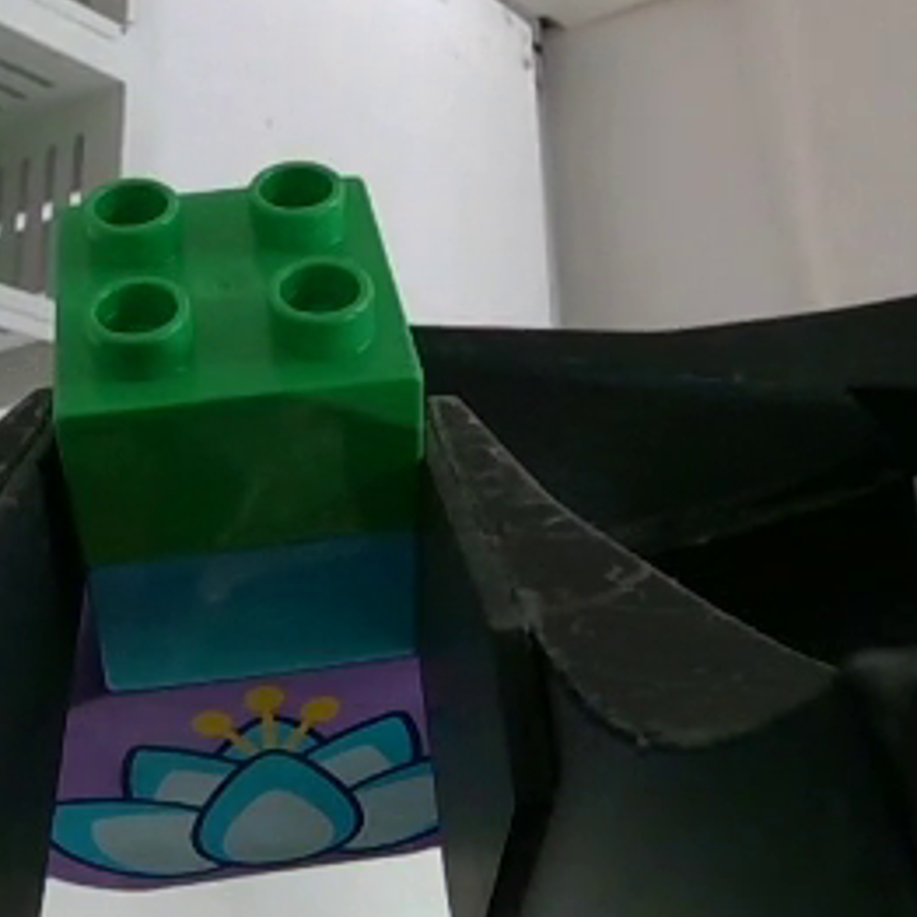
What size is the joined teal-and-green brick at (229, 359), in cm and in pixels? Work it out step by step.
True size ≈ 3.1 cm
Edges: (58, 377), (409, 341)
Size in pixels = √((409 - 58)² + (377 - 341)²) = 353 px
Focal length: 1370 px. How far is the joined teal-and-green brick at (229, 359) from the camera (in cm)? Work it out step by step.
Distance from the camera = focal length · true size / size in pixels = 1370 · 3.1 / 353 = 12.0 cm
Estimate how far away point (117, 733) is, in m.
0.14
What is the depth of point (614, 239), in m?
0.92
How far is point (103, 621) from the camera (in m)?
0.13
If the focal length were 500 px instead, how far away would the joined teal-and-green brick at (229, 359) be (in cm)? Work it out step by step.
Distance from the camera = focal length · true size / size in pixels = 500 · 3.1 / 353 = 4.4 cm
